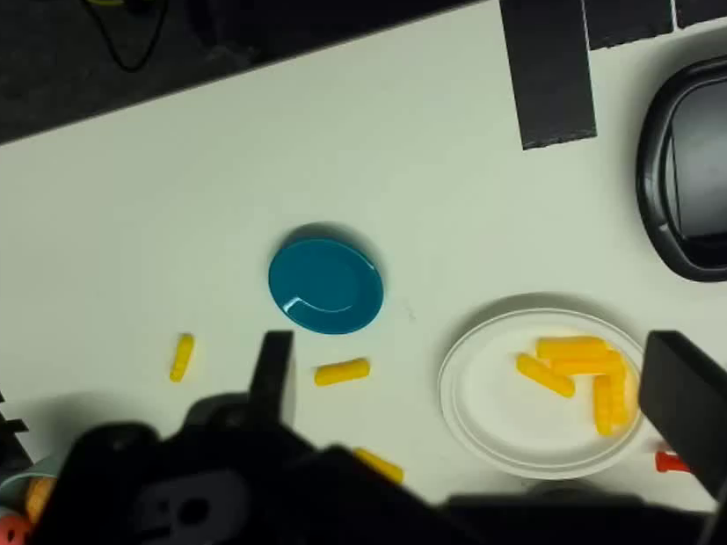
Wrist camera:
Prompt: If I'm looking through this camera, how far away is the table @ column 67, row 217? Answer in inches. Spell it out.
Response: twenty-three inches

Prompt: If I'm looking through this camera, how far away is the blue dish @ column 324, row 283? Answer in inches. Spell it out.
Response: twenty-two inches

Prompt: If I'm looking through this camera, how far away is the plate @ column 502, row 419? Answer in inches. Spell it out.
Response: twenty-three inches

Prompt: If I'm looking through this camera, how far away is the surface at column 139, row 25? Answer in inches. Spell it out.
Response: fifty-two inches

